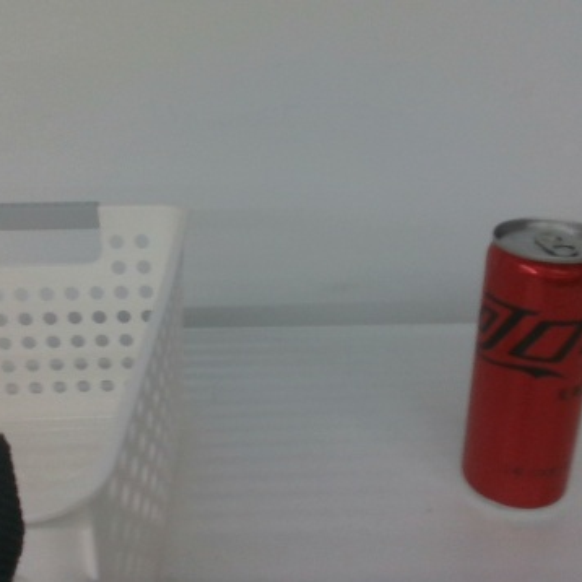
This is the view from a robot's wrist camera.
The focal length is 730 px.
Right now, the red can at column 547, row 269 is 24.3cm from the gripper tips.
